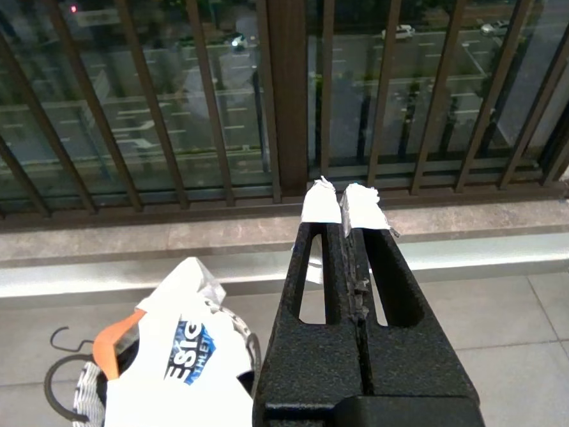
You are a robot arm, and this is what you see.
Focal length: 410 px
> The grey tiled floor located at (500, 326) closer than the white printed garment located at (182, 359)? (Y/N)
N
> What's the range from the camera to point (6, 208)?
Depth: 117 cm.
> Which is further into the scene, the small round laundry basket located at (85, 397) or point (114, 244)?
Point (114, 244) is further away.
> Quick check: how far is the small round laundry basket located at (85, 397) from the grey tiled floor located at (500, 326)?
I'd say 110 cm.
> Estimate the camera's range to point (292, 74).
It's 88 cm away.
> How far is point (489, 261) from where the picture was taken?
Looks like 127 cm.
